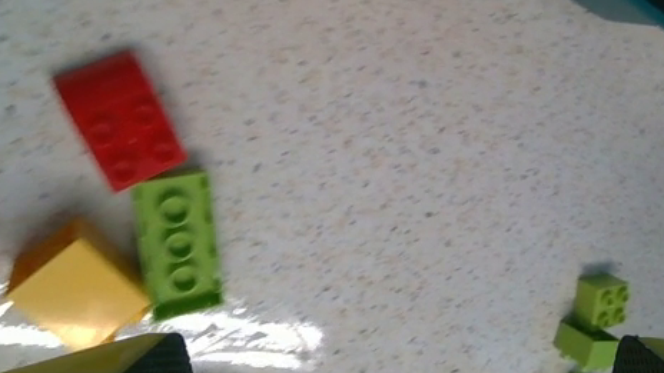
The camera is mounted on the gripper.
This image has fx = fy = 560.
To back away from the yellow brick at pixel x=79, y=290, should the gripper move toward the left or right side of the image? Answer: Right
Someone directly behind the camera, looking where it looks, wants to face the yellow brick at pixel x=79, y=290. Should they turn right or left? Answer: Left
